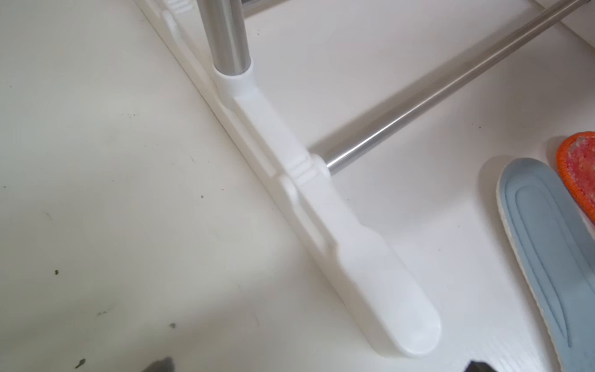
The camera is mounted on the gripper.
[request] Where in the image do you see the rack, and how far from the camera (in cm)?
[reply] column 384, row 308, 14.8 cm
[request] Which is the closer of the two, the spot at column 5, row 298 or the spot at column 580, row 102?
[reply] the spot at column 5, row 298
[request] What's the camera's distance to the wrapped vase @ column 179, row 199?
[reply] I don't see any wrapped vase in this image.
